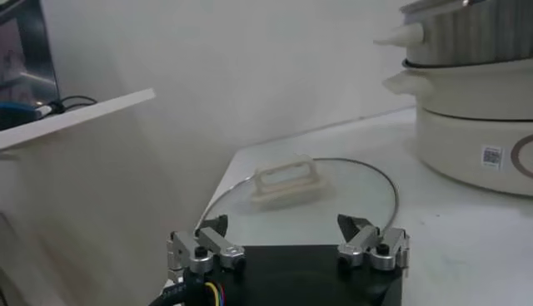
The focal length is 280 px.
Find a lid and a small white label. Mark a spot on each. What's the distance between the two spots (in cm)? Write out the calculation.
Lid: at (281, 211), depth ~ 40.0 cm
Small white label: at (491, 152), depth ~ 28.4 cm
Offset across the image ~ 22.9 cm
Depth offset = 40.0 - 28.4 = 11.6 cm
Straight-line distance = sqrt(offset across the image**2 + depth offset**2) = sqrt(22.9**2 + 11.6**2) = 25.7 cm
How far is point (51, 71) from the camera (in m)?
0.545
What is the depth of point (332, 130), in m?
0.663
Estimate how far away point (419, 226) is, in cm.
29.8
